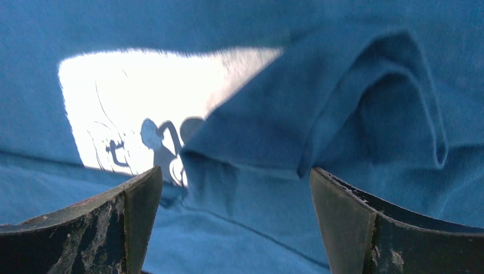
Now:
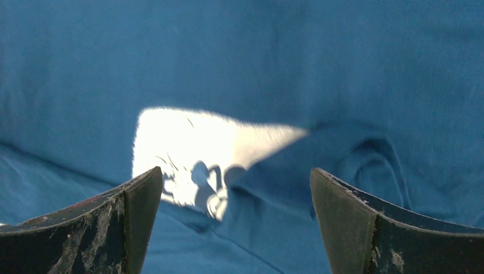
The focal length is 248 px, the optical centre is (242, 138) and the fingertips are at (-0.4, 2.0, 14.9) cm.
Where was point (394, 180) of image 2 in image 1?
[421, 103]
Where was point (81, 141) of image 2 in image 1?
[8, 117]
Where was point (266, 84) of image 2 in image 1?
out of view
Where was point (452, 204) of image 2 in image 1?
out of view
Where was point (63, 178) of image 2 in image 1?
[5, 165]
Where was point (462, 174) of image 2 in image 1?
out of view
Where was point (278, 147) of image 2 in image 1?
[240, 82]
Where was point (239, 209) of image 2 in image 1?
[203, 176]
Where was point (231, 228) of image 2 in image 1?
[199, 198]
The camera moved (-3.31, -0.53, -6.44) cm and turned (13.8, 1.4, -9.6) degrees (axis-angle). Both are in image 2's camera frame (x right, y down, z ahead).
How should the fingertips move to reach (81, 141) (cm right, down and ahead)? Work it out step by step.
In image 1: (8, 117)
Lens distortion: small
Without the rotation = (8, 117) rotated by (-13.8, -1.4, 9.6) degrees = (1, 137)
Disparity in x = 1 - 81 = -80 px
Pixels from centre = 1 - 242 = -241 px
Depth = (focal length · move right - pixels from centre · move ahead) / disparity = (248 · (-3.31) - (-241) · (-6.44)) / (-80) = (-820.88 - 1552.04) / (-80) = -2372.92 / (-80) = 29.7 cm
Right of the camera ≈ -19.5 cm
Down from the camera ≈ 0.3 cm
From the fingertips = (right, down, depth) - fingertips = (-19.5, 0.3, 29.7) - (-0.4, 2.0, 14.9) = (-19.1, -1.7, 14.8) cm
Between the fingers? no
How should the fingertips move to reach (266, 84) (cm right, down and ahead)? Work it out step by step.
In image 1: out of view, so can't triangulate
Depth ≈ 21.7 cm
Right of the camera = (x - centre x) · depth / focal length = (266 - 242) · 21.7 / 248 = 2.1 cm
Down from the camera = (y - centre y) · depth / focal length = (84 - 138) · 21.7 / 248 = -4.7 cm
From the fingertips = (right, down, depth) - fingertips = (2.1, -4.7, 21.7) - (-0.4, 2.0, 14.9) = (2.5, -6.7, 6.8) cm
Between the fingers? no
